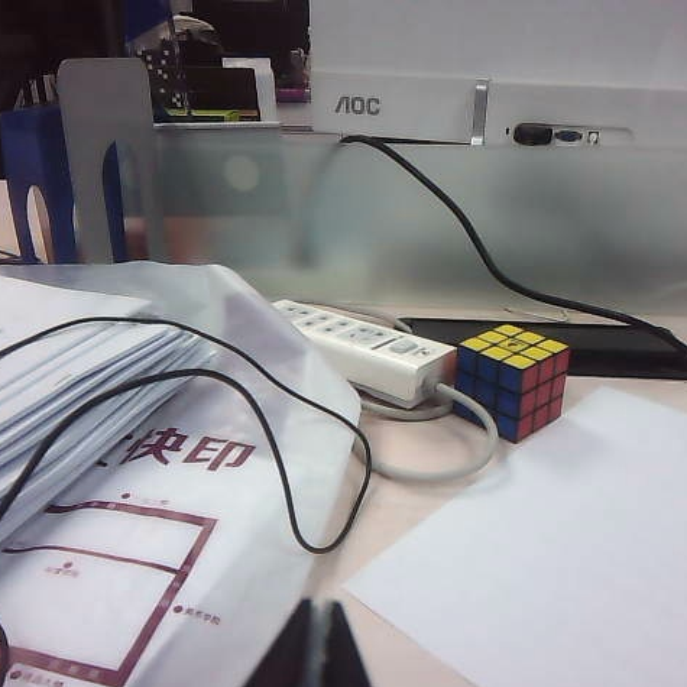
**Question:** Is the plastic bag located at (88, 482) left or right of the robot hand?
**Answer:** That's left.

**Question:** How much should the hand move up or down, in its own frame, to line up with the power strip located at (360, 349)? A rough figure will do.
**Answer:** Shift 16 centimetres down.

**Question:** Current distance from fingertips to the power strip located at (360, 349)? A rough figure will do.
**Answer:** Roughly 40 centimetres.

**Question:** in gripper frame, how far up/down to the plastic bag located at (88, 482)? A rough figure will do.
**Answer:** Move 16 centimetres down.

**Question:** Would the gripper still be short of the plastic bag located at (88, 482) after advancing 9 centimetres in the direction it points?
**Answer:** Yes

